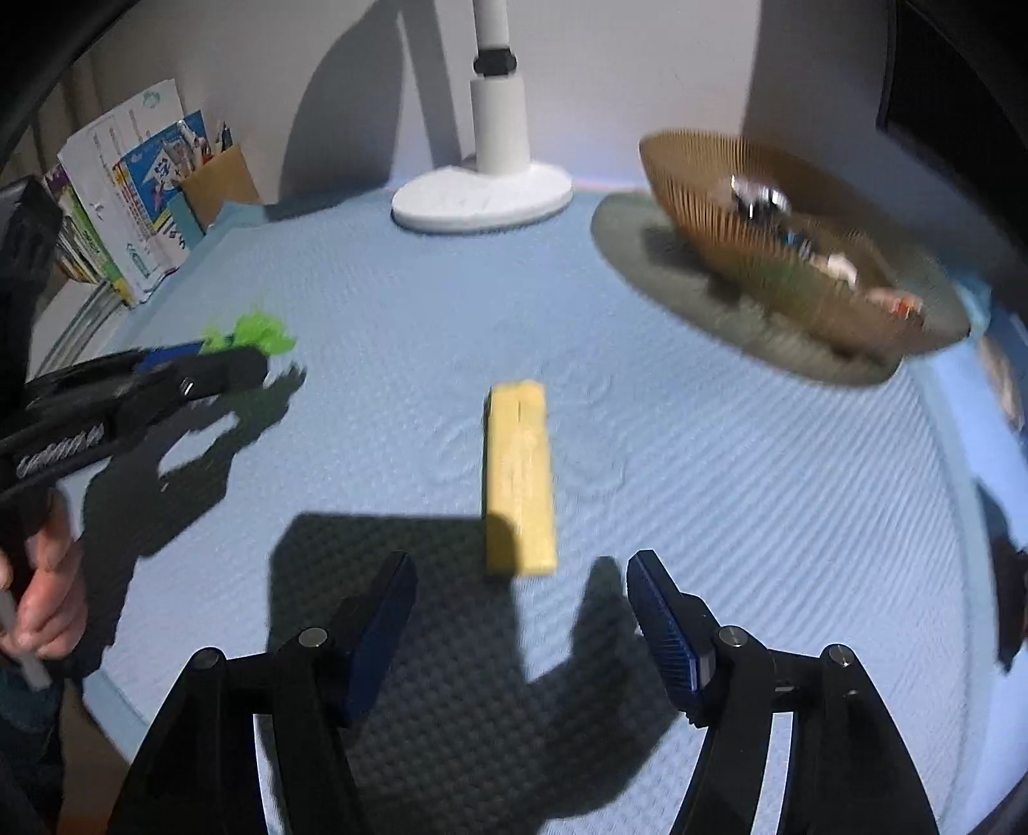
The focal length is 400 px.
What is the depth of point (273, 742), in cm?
9.9
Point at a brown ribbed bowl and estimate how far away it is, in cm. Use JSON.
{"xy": [683, 164], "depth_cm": 23.8}
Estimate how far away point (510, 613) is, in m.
0.129
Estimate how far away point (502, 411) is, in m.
0.158
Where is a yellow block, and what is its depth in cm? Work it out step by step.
Pixel: (519, 488)
Edge pixels: (486, 480), (551, 477)
Apparent span = √((551 - 486)² + (480 - 477)²) = 65 px
Actual span ≈ 2.4 cm
Distance from the camera = focal length × actual span / apparent span = 400 × 2.4 / 65 = 14.8 cm
